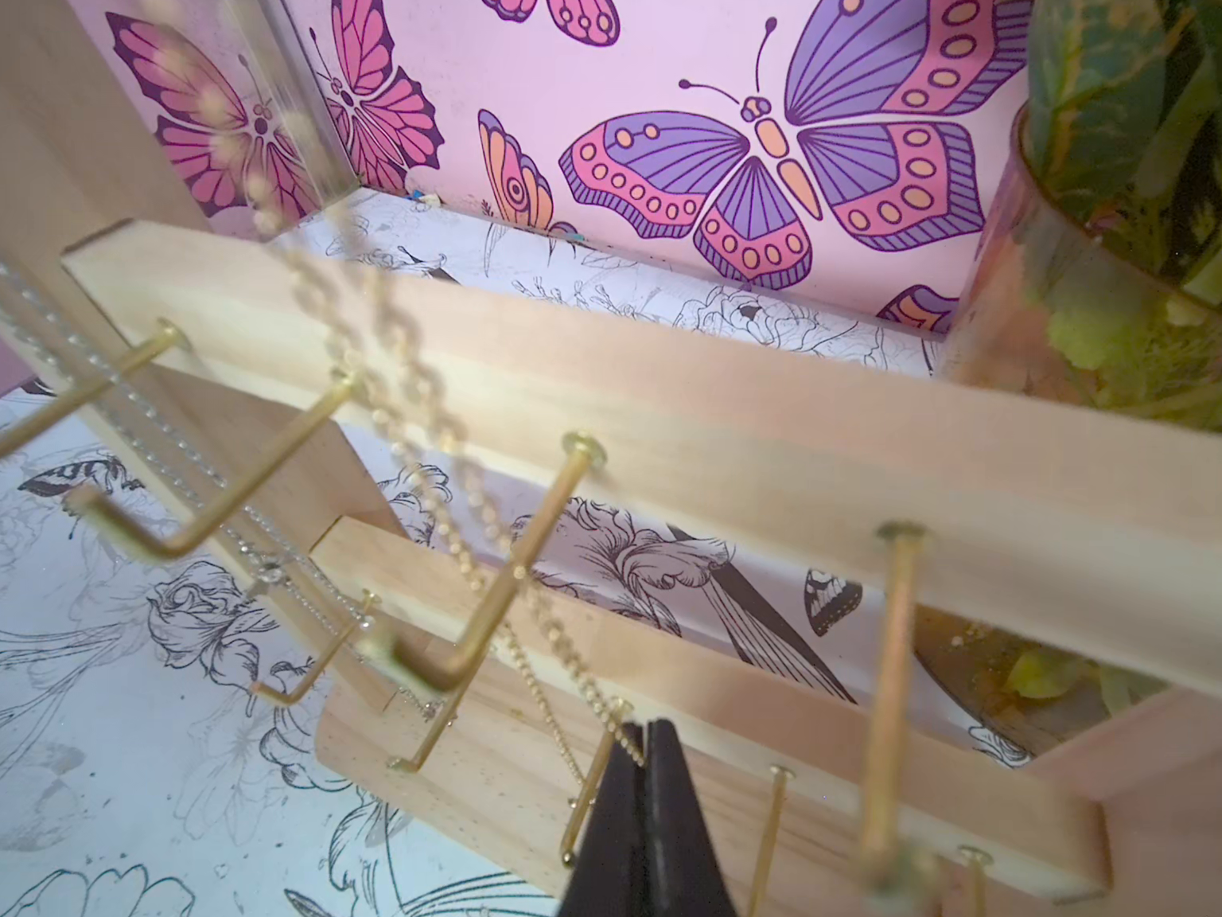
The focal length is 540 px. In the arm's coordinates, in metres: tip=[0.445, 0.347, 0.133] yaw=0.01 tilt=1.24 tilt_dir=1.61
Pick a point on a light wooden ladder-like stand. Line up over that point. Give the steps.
Light wooden ladder-like stand: pixel (1216, 562)
Spot straight below the gripper: (669, 875)
Gap right in the image ≈ 0.054 m
Gap up in the image ≈ -0.005 m, ignoring height (the point only appears above the landing spot because of the viewpoint)
Image right, in the arm's axes = (cos(yaw), sin(yaw)) = (cos(0.01), sin(0.01)) = (1.000, 0.010)
Image up, in the arm's axes = (-sin(yaw), cos(yaw)) = (-0.010, 1.000)
Move = gap right * image right + gap up * image up = 0.054 * (1.000, 0.010) + (-0.005) * (-0.010, 1.000) = (0.054, -0.004) m
Goal = tip + move = (0.445, 0.347) + (0.054, -0.004) = (0.499, 0.343) m
Distance to move = sqrt(0.054^2 + (-0.004)^2) = 0.054 m
Lined up to begin with (within 0.02 m)? 0.054 >= 0.02, so no
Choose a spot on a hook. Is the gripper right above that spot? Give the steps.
Hook: pixel (134, 360)
Spot straight below the gripper: (669, 875)
Gap right in the image ≈ -0.082 m
Gap up in the image ≈ 0.040 m
Image right, in the arm's axes = (cos(yaw), sin(yaw)) = (cos(0.01), sin(0.01)) = (1.000, 0.010)
Image up, in the arm's axes = (-sin(yaw), cos(yaw)) = (-0.010, 1.000)
Move = gap right * image right + gap up * image up = -0.082 * (1.000, 0.010) + 0.040 * (-0.010, 1.000) = (-0.082, 0.039) m
Goal = tip + move = (0.445, 0.347) + (-0.082, 0.039) = (0.363, 0.386) m
Distance to move = sqrt((-0.082)^2 + 0.039^2) = 0.091 m
Lined up (within 0.02 m)? 0.091 >= 0.02, so no
